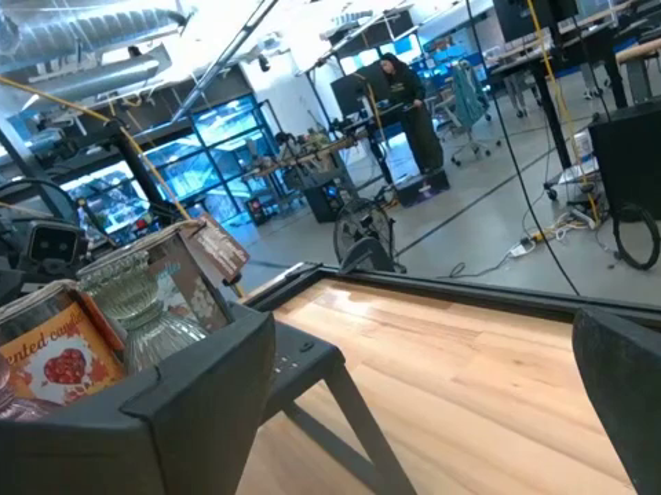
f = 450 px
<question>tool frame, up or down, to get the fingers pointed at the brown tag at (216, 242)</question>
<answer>down</answer>
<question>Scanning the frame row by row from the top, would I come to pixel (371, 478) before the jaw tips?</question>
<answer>no</answer>
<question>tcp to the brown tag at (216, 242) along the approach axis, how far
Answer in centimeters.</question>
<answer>22.1</answer>
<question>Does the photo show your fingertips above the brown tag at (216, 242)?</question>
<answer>no</answer>
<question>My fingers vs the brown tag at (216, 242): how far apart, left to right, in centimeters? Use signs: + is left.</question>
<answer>+13.8</answer>
